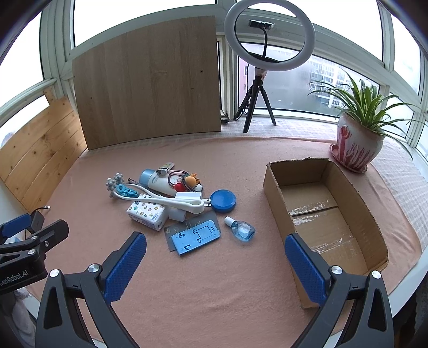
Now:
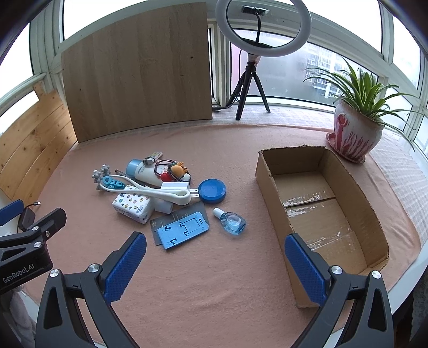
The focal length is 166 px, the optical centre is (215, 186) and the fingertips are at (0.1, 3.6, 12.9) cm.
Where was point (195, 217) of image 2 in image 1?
[207, 225]
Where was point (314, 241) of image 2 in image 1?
[317, 247]
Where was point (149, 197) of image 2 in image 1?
[163, 206]
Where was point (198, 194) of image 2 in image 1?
[210, 204]
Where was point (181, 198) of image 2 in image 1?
[195, 207]
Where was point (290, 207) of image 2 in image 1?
[295, 216]
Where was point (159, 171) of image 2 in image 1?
[172, 182]
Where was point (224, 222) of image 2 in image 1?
[235, 230]
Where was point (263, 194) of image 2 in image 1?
[270, 204]
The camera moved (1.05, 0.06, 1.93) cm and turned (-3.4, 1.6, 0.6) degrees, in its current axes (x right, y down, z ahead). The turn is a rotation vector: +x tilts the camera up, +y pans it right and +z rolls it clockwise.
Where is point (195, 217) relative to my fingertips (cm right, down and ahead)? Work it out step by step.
Match in image 1: (207, 225)
Lens distortion: small
Without the rotation = (207, 225) rotated by (3.4, -1.6, -0.6) degrees = (203, 215)
Disparity in x = 203 - 195 = 8 px, too small to triangulate
Depth: about 25.3 cm
Right of the camera: about -3.1 cm
Down from the camera: about 4.9 cm
From the fingertips = (right, down, depth) - fingertips = (-3.1, 4.9, 25.3) - (0.1, 3.6, 12.9) = (-3.2, 1.3, 12.4) cm
Between the fingers? no
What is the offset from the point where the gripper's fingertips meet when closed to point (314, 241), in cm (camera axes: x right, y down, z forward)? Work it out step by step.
Match in image 1: (317, 247)
Lens distortion: too large to triangulate
Depth: about 21.4 cm
Right of the camera: about 15.4 cm
Down from the camera: about 8.5 cm
From the fingertips = (right, down, depth) - fingertips = (15.4, 8.5, 21.4) - (0.1, 3.6, 12.9) = (15.3, 4.9, 8.5) cm
Between the fingers? no
